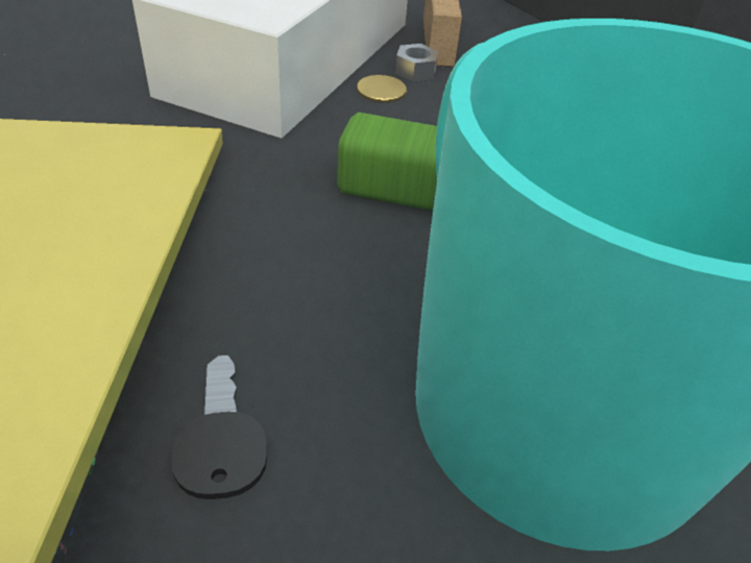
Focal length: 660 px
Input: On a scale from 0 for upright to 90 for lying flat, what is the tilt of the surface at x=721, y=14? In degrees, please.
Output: Approximately 0 degrees
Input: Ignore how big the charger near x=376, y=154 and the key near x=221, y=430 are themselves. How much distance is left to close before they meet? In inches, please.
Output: Approximately 3.4 inches
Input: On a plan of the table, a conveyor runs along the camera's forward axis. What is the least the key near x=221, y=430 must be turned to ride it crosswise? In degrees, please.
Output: Approximately 82 degrees
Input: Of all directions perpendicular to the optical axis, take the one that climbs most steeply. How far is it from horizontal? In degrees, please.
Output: Approximately 46 degrees
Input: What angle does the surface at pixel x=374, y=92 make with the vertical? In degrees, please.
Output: Approximately 89 degrees
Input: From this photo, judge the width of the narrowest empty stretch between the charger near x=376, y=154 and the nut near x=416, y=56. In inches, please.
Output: Approximately 3.0 inches
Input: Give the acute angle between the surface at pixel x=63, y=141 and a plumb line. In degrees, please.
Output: Approximately 80 degrees
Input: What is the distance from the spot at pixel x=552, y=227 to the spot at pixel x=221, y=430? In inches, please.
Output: Approximately 4.3 inches
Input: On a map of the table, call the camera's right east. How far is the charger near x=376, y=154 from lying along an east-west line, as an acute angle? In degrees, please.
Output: Approximately 13 degrees
